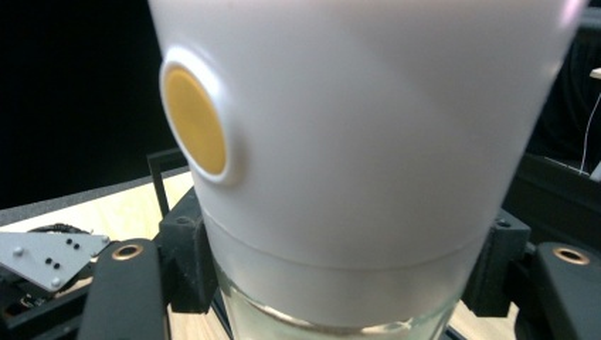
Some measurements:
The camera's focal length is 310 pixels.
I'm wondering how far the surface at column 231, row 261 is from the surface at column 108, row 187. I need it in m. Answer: 1.366 metres
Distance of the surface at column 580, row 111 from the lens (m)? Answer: 1.653 metres
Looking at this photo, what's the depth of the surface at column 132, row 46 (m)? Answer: 1.036 metres
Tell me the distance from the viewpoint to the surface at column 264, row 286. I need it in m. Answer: 0.066 metres
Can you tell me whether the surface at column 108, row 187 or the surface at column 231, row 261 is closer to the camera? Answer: the surface at column 231, row 261
